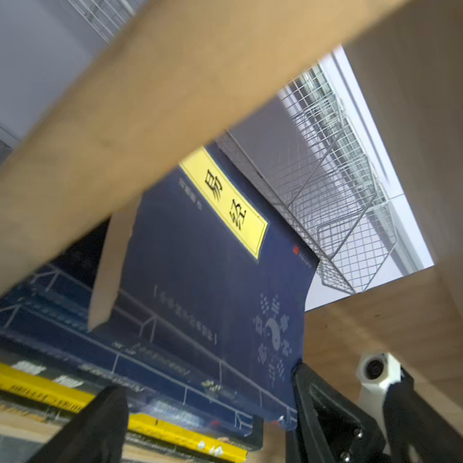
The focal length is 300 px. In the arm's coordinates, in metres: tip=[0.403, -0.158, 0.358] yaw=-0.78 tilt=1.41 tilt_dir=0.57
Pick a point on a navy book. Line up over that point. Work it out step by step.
Navy book: at (209, 292)
Where the gripper would land: (246, 407)
Error right in the picture ≈ 0.022 m, after correcting for the viewing angle (in raw pixels, the point is left of the landing spot)
Error up in the picture ≈ 0.073 m
Picture right, in the arm's axes = (cos(yaw), sin(yaw)) = (cos(-0.78), sin(-0.78)) = (0.711, -0.703)
Picture up, in the arm's axes = (-sin(yaw), cos(yaw)) = (0.703, 0.711)
Move = error right × picture right + error up × picture up = 0.022 × (0.711, -0.703) + 0.073 × (0.703, 0.711) = (0.067, 0.036) m
Target = tip + move = (0.403, -0.158) + (0.067, 0.036) = (0.470, -0.122) m
Length of the move = √(0.067² + 0.036²) = 0.076 m
Lined up already (within 0.02 m)? 0.076 ≥ 0.02, so no
